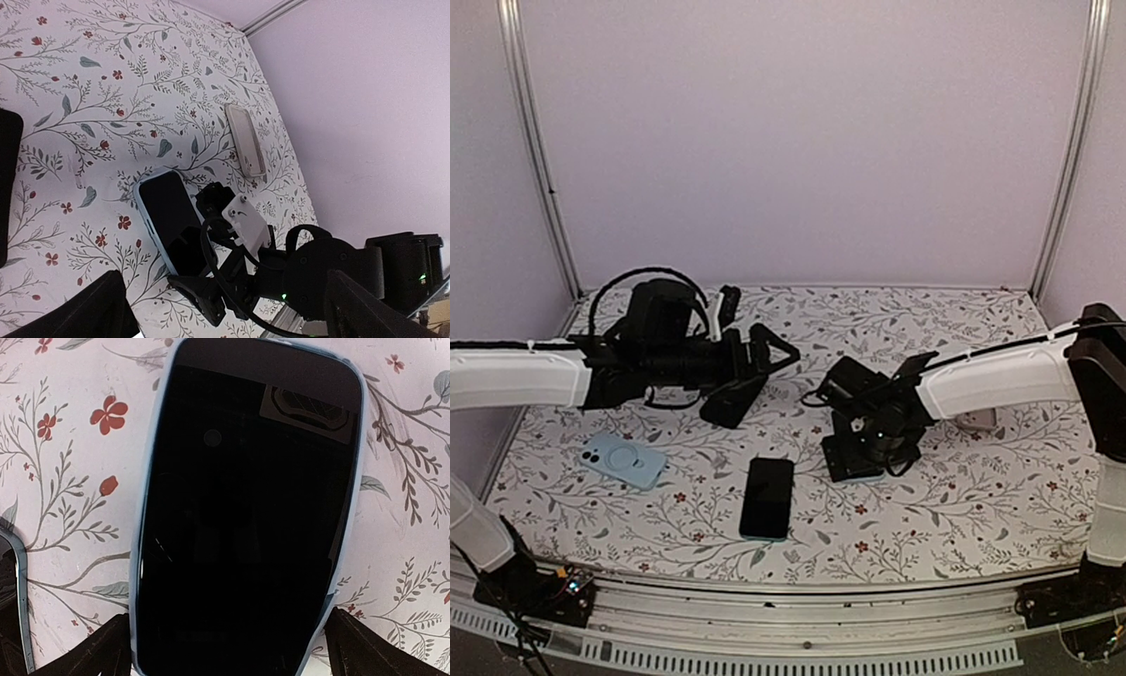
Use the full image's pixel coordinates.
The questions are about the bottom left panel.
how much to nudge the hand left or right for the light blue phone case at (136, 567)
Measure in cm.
left 3.7 centimetres
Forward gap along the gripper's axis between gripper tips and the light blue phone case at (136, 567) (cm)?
0.8 centimetres
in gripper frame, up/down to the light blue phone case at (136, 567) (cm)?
up 2.7 centimetres
